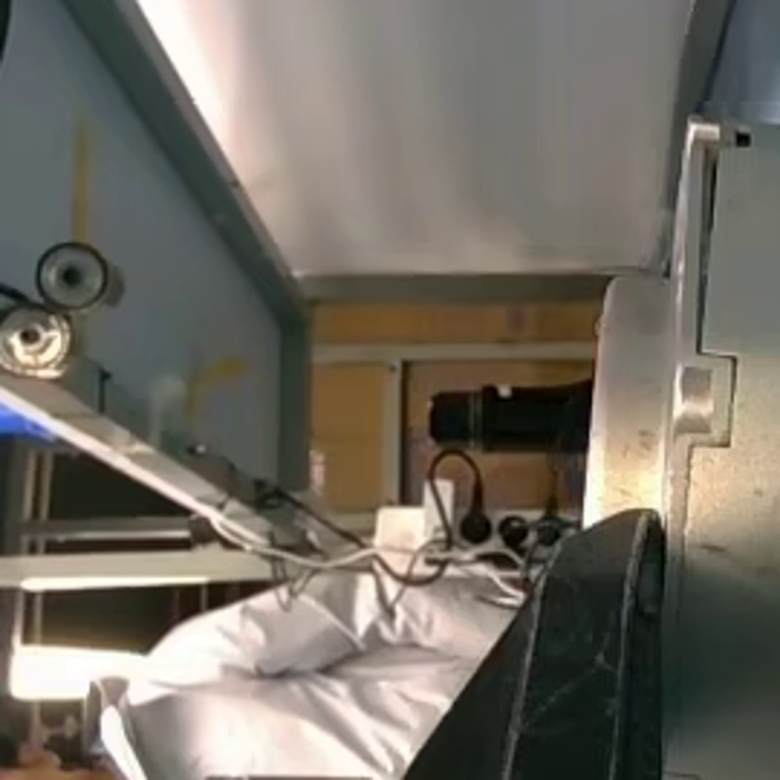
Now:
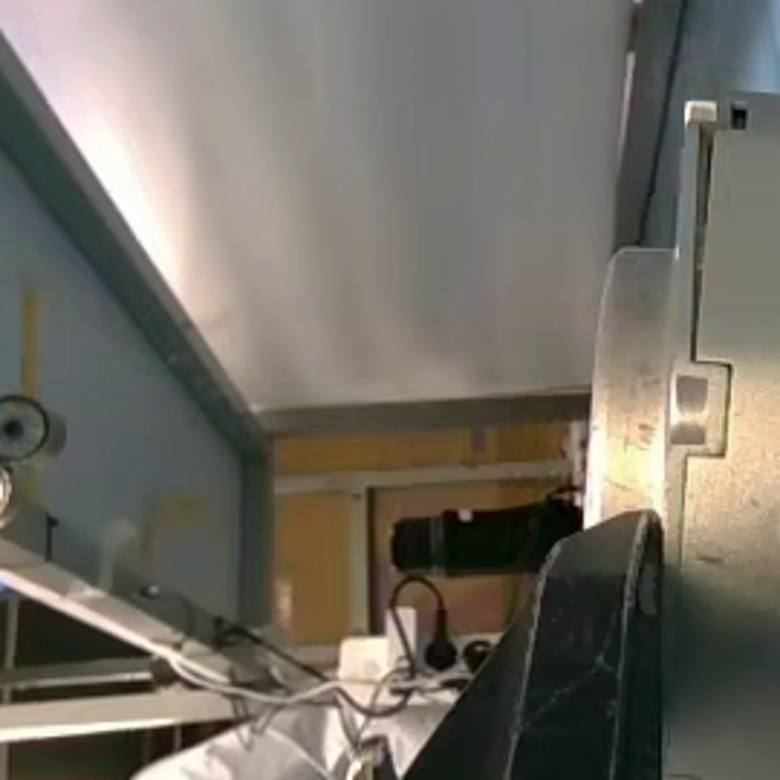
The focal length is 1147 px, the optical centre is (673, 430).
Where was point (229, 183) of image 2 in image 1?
[282, 37]
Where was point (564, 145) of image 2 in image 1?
[629, 13]
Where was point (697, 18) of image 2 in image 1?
out of view
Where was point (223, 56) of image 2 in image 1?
out of view
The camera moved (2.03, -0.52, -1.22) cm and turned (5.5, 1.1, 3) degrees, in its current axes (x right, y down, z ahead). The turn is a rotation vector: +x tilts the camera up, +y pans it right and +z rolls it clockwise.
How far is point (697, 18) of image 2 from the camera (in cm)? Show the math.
In image 1: out of view, so can't triangulate
Depth by eye ~ 68.6 cm
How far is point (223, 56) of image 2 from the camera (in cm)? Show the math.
In image 1: out of view, so can't triangulate
Depth by eye ~ 77.9 cm
